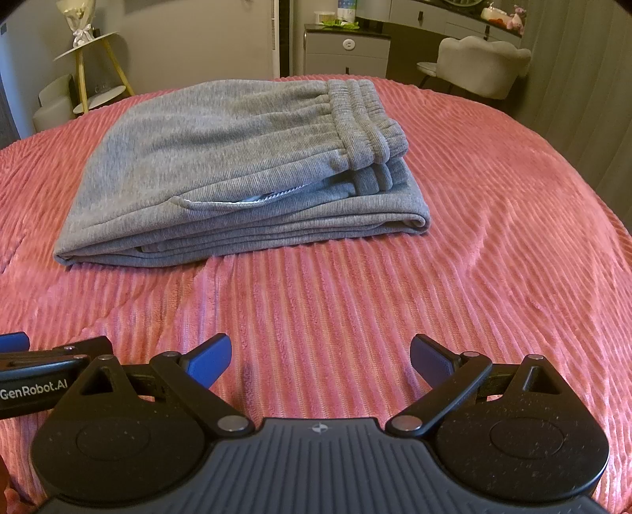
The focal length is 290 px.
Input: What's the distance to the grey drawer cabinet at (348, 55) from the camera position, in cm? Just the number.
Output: 119.7
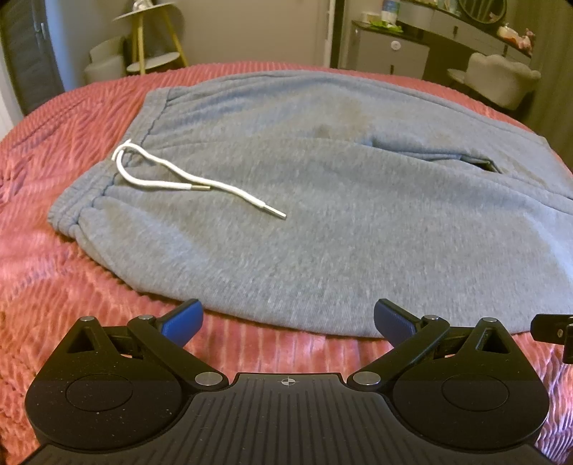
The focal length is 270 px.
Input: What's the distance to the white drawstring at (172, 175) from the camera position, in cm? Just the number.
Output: 28.0
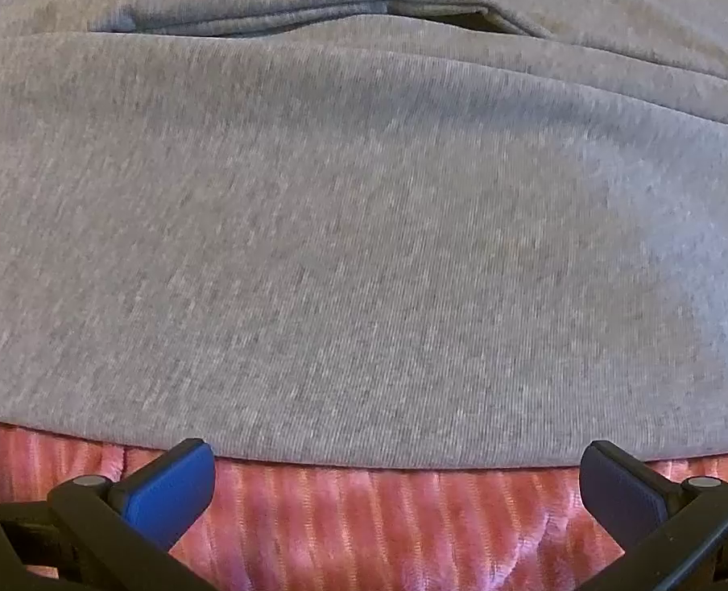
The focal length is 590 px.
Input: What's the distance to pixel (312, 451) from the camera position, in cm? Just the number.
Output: 21.6
